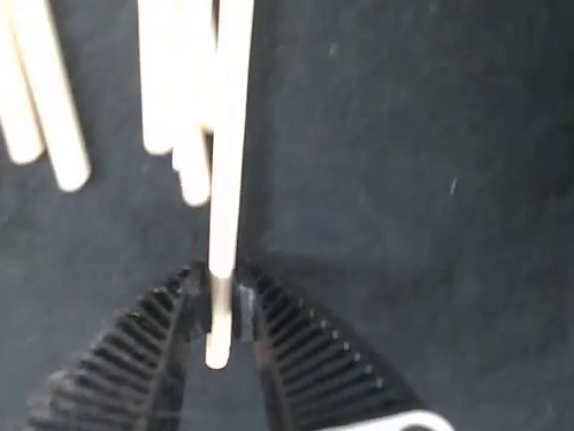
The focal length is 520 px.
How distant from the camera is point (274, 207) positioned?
0.124m

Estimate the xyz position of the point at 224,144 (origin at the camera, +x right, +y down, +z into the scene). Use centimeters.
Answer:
(-1.4, -1.6, 11.3)

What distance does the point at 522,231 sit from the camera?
128mm

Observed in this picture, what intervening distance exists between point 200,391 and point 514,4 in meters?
0.126

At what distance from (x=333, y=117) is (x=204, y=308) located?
53 millimetres

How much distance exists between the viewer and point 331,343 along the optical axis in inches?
4.05

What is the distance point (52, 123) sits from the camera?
0.359 ft

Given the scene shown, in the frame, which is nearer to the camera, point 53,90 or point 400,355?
point 53,90

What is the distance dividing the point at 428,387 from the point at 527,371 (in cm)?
2.7

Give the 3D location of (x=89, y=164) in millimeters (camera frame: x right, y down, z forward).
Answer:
(-45, -12, 117)

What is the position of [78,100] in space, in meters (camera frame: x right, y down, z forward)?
(-0.045, -0.025, 0.110)

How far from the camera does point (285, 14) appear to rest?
0.103 metres

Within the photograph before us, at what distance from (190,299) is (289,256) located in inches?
1.10

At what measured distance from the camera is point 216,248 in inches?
4.87

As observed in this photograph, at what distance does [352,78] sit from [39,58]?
0.064m

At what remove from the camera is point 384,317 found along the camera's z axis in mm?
140

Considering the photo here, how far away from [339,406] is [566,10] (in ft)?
0.283

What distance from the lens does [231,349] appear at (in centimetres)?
14.6

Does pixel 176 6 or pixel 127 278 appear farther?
pixel 127 278

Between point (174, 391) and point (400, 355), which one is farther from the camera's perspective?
point (400, 355)

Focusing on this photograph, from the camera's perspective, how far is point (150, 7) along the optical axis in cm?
10.0
